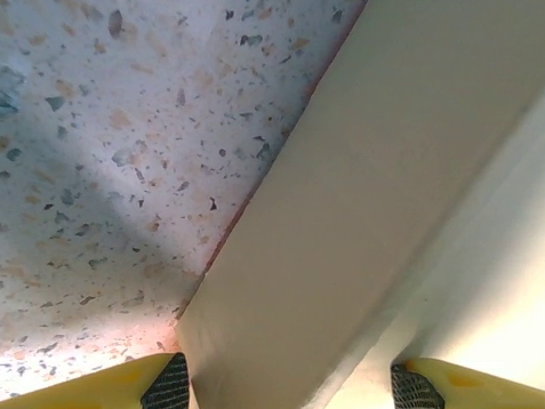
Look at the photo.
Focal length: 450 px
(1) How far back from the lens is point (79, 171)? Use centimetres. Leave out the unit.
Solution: 8
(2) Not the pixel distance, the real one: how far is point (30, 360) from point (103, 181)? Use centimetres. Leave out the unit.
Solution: 4
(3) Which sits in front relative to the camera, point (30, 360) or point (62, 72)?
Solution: point (62, 72)
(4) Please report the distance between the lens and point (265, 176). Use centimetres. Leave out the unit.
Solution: 9
